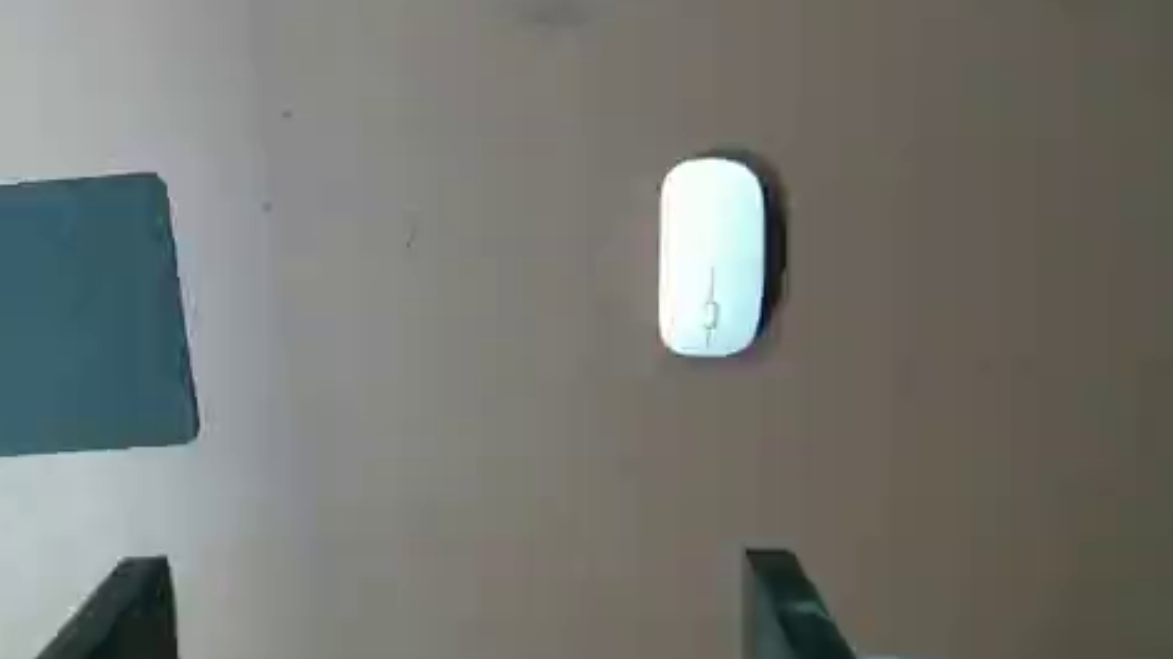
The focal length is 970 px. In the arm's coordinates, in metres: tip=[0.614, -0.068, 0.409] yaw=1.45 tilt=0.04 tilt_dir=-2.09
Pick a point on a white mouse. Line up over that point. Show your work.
White mouse: pixel (712, 198)
Going straight down, the gripper lands at: (533, 245)
Error right in the picture ≈ 0.099 m
Error up in the picture ≈ 0.028 m
Picture right, in the arm's axes = (cos(yaw), sin(yaw)) = (cos(1.45), sin(1.45)) = (0.121, 0.993)
Picture up, in the arm's axes = (-sin(yaw), cos(yaw)) = (-0.993, 0.121)
Move = error right · picture right + error up · picture up = 0.099 · (0.121, 0.993) + 0.028 · (-0.993, 0.121) = (-0.016, 0.102) m
Target = tip + move = (0.614, -0.068) + (-0.016, 0.102) = (0.598, 0.034) m
Length of the move = √((-0.016)² + 0.102²) = 0.103 m
Lined up before moving (within 0.02 m)? 0.103 ≥ 0.02, so no
